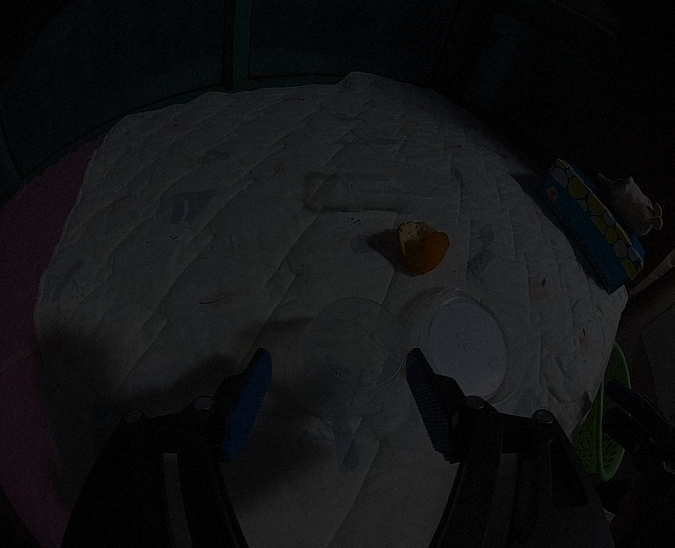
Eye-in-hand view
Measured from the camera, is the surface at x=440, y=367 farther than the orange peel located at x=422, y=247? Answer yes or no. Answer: no
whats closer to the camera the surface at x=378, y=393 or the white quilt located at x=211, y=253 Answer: Pretty sure it's the surface at x=378, y=393.
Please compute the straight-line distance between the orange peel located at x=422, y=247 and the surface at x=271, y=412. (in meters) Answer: About 0.150 m, straight-line.
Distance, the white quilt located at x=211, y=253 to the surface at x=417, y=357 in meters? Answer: ~0.157 m
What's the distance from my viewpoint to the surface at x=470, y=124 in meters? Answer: Around 0.461 m.
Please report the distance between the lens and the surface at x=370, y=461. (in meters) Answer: It's about 0.121 m away.
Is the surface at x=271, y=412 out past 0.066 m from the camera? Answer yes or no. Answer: yes
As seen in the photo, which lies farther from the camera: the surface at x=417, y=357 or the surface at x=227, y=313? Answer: The surface at x=227, y=313, I'd say.
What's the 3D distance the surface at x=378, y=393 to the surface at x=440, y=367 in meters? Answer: Looks like 0.047 m.
